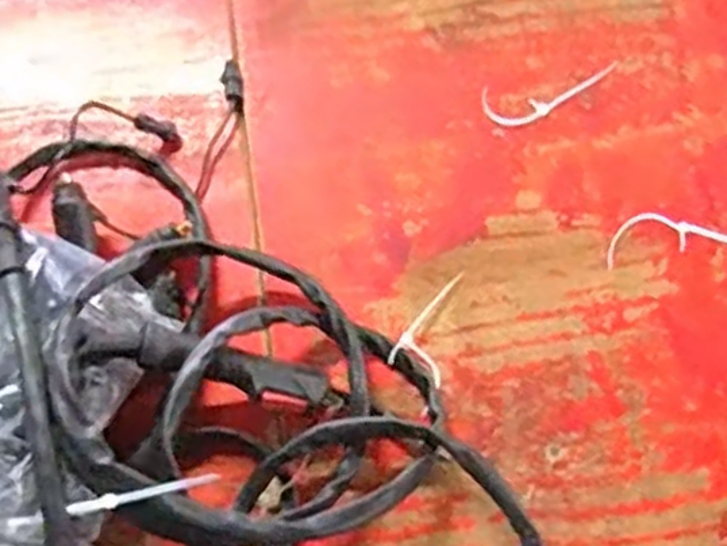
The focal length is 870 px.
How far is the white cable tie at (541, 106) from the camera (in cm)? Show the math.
Endpoints: (481, 96), (616, 67)
Actual size ≈ 13.1 cm
Size in pixels = √((616 − 481)² + (96 − 67)²) = 138 px
Depth = focal length × actual size ÷ size in pixels = 870 × 13.1 ÷ 138 = 82.6 cm
